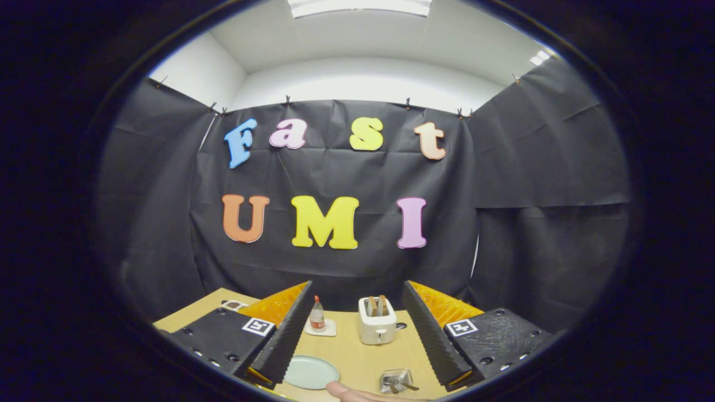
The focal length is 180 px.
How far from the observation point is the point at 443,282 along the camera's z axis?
845mm

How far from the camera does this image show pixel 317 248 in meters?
0.847

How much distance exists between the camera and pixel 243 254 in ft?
2.621

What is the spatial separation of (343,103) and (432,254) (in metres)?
1.123

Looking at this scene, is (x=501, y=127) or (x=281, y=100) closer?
(x=501, y=127)

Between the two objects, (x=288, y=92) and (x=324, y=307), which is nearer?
(x=324, y=307)

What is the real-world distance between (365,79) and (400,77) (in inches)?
10.37

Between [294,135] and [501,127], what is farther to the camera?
[294,135]

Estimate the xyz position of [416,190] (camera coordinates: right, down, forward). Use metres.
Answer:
(0.282, -0.092, 0.907)

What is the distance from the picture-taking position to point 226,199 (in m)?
0.817

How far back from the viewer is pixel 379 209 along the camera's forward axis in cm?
88.8

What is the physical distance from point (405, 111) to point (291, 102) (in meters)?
0.717

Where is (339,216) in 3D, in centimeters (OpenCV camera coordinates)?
(-11.4, 6.1, 87.2)

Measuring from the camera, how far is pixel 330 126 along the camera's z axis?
896 mm

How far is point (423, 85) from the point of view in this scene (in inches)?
37.55

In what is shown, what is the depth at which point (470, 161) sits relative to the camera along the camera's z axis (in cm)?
89.4

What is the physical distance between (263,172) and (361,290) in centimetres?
88.1

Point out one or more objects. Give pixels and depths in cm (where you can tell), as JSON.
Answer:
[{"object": "bottle", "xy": [318, 315], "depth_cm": 52.0}, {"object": "pale green plate", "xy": [311, 372]}, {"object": "wire cutlery holder", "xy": [395, 380]}, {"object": "toaster", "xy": [377, 326], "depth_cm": 43.8}, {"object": "square black-and-white coded tag", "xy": [257, 325]}]
